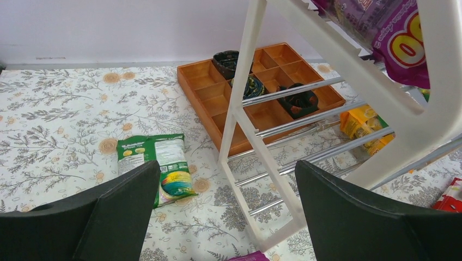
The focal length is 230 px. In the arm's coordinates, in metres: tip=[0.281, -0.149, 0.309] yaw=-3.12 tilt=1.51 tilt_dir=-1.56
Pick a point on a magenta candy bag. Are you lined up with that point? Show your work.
Magenta candy bag: pixel (381, 22)
Going straight down, the gripper lands at: (202, 250)
Gap right in the picture ~ 0.074 m
Gap up in the picture ~ 0.053 m
Picture right, in the arm's axes = (cos(yaw), sin(yaw)) = (cos(-3.12), sin(-3.12)) = (-1.000, -0.022)
Picture up, in the arm's axes = (-sin(yaw), cos(yaw)) = (0.022, -1.000)
Move = gap right * picture right + gap up * picture up = 0.074 * (-1.000, -0.022) + 0.053 * (0.022, -1.000) = (-0.073, -0.055) m
New position = tip + move = (0.281, -0.149) + (-0.073, -0.055) = (0.208, -0.204) m
Distance to move = sqrt((-0.073)**2 + (-0.055)**2) = 0.091 m
Lined up (within 0.02 m)? 0.091 >= 0.02, so no
